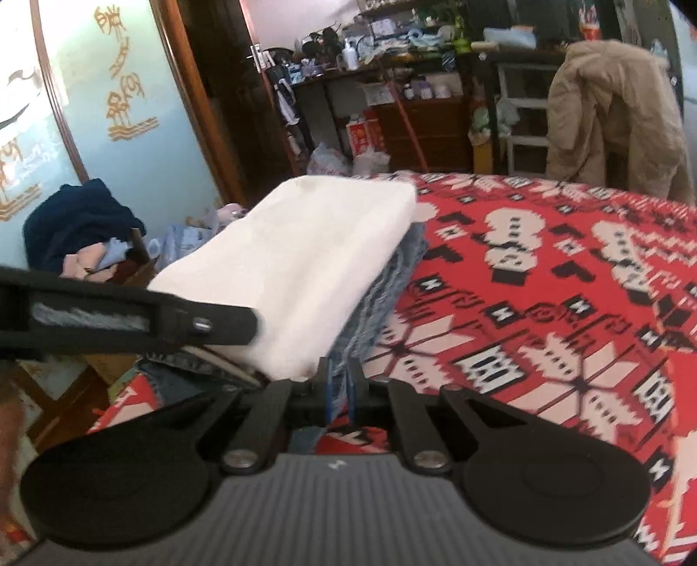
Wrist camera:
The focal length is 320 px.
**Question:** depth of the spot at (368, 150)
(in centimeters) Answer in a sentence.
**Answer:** Looking through the camera, the spot at (368, 150) is about 178.2 cm away.

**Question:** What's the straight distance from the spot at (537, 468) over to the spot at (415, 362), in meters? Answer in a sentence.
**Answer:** A string stretched from the spot at (537, 468) to the spot at (415, 362) would measure 0.167 m.

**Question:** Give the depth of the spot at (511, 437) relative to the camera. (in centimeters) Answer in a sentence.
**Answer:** The distance from the camera to the spot at (511, 437) is 5.7 cm.

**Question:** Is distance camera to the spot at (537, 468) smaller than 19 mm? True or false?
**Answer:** false

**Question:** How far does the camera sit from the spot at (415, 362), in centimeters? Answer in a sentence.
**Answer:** The depth of the spot at (415, 362) is 21.1 cm.

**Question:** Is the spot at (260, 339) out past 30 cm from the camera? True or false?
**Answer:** false

